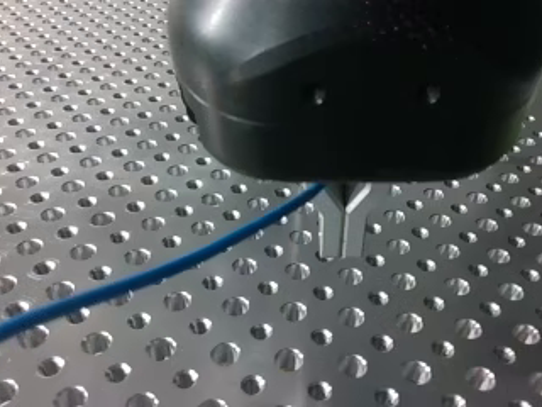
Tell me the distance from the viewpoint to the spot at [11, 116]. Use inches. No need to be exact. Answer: About 11 in.
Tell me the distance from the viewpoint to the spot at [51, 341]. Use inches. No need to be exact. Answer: About 6 in.
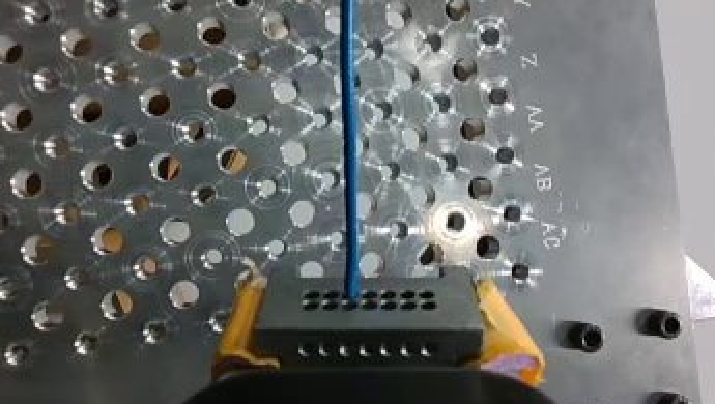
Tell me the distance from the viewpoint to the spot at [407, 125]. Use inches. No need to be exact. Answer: About 8 in.
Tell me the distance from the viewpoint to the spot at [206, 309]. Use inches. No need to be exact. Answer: About 8 in.
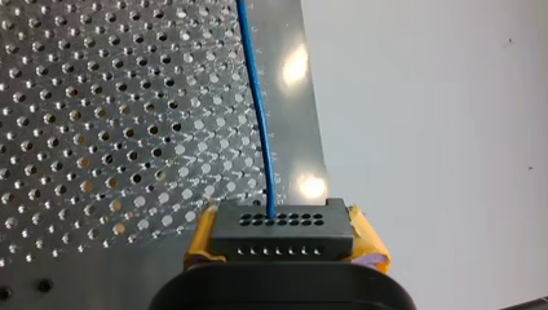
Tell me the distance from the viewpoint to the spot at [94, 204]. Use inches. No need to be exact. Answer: About 13 in.
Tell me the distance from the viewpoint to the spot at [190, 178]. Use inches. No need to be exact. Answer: About 14 in.
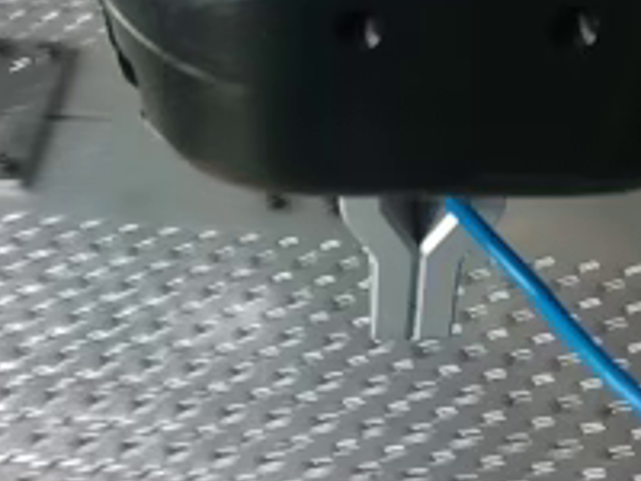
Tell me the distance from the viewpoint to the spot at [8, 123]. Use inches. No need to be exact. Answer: About 20 in.
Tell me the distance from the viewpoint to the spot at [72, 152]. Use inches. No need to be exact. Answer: About 20 in.
